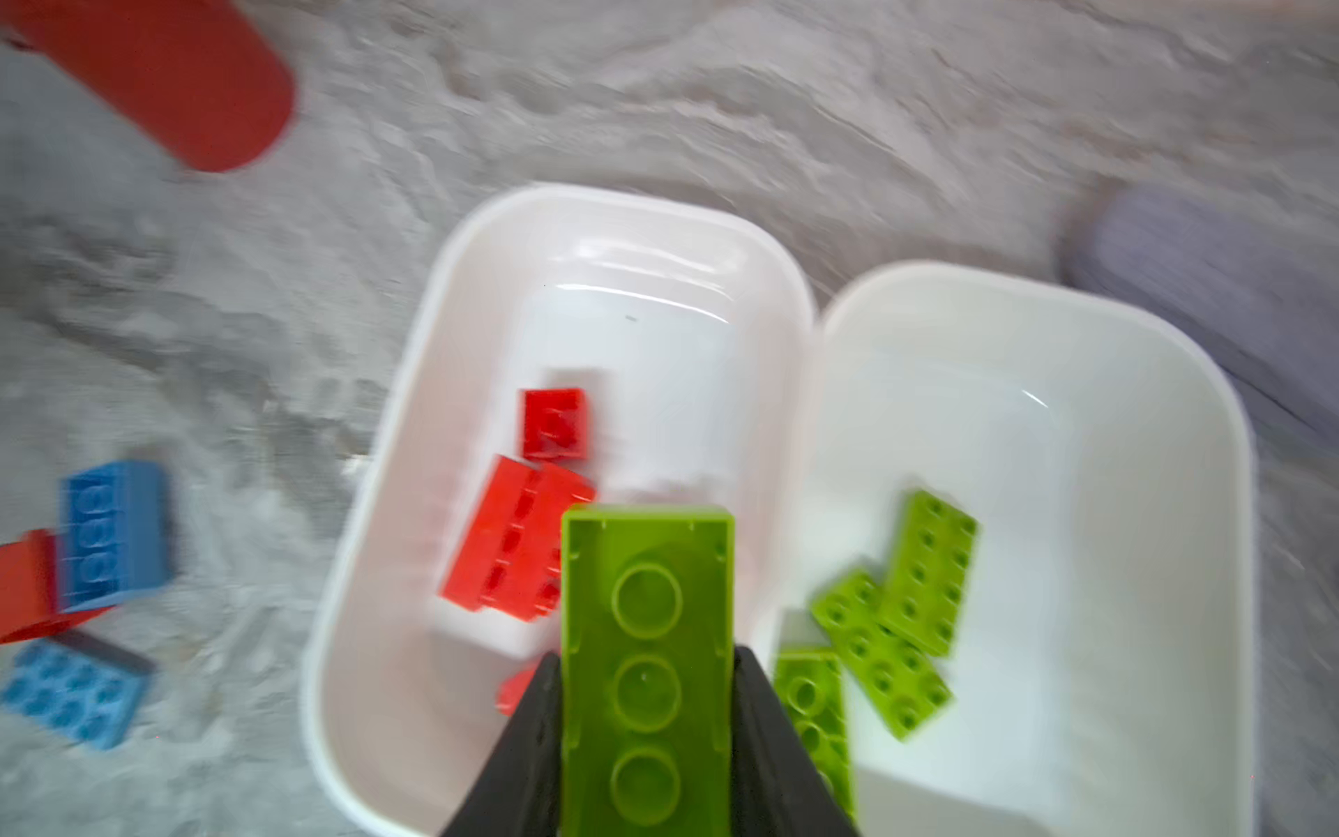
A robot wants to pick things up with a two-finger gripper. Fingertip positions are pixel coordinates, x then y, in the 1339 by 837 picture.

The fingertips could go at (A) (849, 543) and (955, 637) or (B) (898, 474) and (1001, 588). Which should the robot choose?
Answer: A

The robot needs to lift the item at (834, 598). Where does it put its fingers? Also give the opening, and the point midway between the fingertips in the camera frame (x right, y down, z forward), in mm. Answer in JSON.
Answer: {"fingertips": [[828, 554], [966, 708]], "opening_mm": 84, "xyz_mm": [121, 97, 220]}

